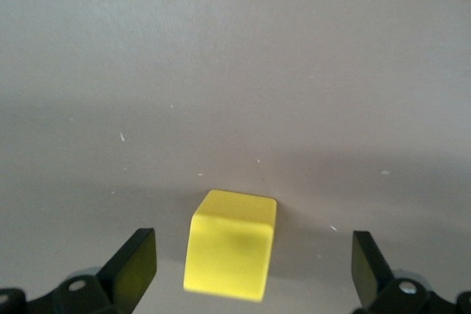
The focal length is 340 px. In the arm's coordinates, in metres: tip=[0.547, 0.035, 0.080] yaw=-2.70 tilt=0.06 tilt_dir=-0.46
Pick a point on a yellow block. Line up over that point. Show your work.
Yellow block: pixel (234, 224)
Going straight down, the gripper lands at: (267, 190)
Offset right in the picture ≈ -0.017 m
Offset up in the picture ≈ -0.008 m
Picture right, in the arm's axes = (cos(yaw), sin(yaw)) = (cos(-2.70), sin(-2.70)) = (-0.904, -0.427)
Picture up, in the arm's axes = (-sin(yaw), cos(yaw)) = (0.427, -0.904)
Move = offset right × picture right + offset up × picture up = -0.017 × (-0.904, -0.427) + (-0.008) × (0.427, -0.904) = (0.012, 0.014) m
Goal = tip + move = (0.547, 0.035) + (0.012, 0.014) = (0.559, 0.049) m
Distance to move = √(0.012² + 0.014²) = 0.018 m
Lined up before moving (within 0.02 m)? 0.018 < 0.02, so yes
